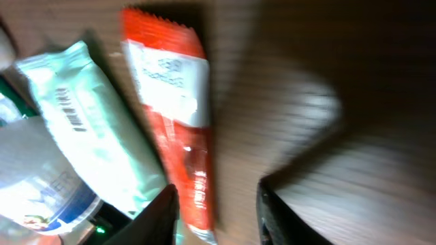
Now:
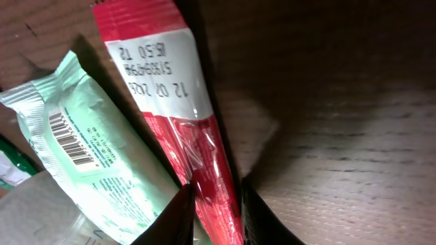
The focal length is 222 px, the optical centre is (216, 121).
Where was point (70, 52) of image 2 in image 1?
[81, 41]
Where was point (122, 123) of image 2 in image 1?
[117, 105]
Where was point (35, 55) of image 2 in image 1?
[51, 33]
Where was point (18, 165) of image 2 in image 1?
[23, 116]
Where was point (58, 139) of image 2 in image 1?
[61, 109]
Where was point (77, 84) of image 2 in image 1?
[82, 68]
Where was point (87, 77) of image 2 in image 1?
[92, 65]
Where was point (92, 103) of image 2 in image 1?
[94, 85]
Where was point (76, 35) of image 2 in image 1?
[87, 28]
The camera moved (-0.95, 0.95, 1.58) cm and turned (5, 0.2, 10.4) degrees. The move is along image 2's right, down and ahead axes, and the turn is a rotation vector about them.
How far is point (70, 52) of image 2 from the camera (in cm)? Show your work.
Same point in image 1: (81, 41)
Lens distortion: small
Without the rotation = (81, 41) rotated by (-5, -0.2, -10.4) degrees = (73, 87)
Parallax in y = 87 - 52 = 35 px
Pixels from centre = 87 - 121 = -34 px
Depth = (focal length * move down - pixels from centre * move ahead) / parallax = (222 * 0.95 - (-34) * 1.58) / 35 = (210.9 - (-53.72)) / 35 = 264.62 / 35 = 7.6 cm
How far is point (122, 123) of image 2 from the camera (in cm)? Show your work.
Same point in image 1: (117, 105)
Lens distortion: small
Without the rotation = (117, 105) rotated by (-5, -0.2, -10.4) degrees = (116, 143)
Parallax in y = 143 - 123 = 20 px
Pixels from centre = 143 - 121 = 22 px
Depth = (focal length * move down - pixels from centre * move ahead) / parallax = (222 * 0.95 - 22 * 1.58) / 20 = (210.9 - 34.76) / 20 = 176.14 / 20 = 8.8 cm
